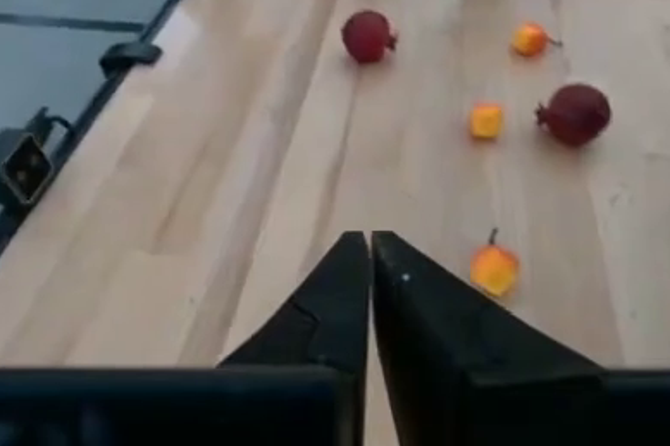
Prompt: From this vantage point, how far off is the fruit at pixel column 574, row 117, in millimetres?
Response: 433 millimetres.

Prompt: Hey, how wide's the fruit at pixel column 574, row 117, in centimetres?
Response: 4.7 centimetres.

